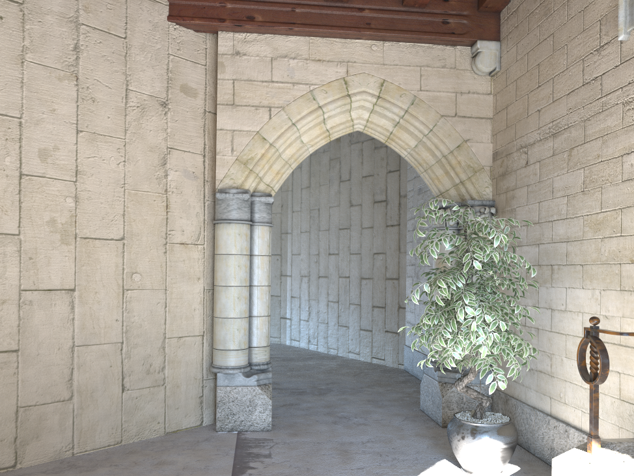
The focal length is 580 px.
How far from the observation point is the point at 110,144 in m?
3.82

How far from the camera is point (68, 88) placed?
363cm

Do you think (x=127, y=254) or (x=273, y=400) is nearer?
(x=127, y=254)

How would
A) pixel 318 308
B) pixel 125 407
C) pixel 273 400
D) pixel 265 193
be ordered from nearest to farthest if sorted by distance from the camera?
pixel 125 407 → pixel 265 193 → pixel 273 400 → pixel 318 308

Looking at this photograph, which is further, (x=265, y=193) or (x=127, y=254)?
(x=265, y=193)

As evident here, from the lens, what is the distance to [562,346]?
11.2 feet

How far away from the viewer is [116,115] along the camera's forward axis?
3.86 m

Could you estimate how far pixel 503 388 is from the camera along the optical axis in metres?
2.94

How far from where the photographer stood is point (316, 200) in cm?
862

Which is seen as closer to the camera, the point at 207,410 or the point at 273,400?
the point at 207,410

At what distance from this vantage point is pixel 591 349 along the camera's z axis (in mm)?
2567

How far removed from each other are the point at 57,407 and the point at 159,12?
8.98 feet

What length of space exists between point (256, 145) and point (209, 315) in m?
1.33

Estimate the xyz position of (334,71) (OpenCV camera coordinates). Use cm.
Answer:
(13, -125, 442)

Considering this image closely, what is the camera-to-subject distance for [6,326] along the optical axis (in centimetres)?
330

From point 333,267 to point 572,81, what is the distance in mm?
5136

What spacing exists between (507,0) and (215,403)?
3.69m

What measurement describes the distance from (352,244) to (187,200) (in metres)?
3.91

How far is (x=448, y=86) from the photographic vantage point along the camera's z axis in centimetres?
451

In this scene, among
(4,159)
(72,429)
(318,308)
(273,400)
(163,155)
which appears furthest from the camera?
(318,308)

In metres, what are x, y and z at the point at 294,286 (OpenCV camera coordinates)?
(-0.35, 0.77, 9.02)

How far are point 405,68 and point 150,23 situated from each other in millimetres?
1892

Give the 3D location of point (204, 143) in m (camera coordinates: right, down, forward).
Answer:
(-0.84, -0.71, 4.38)
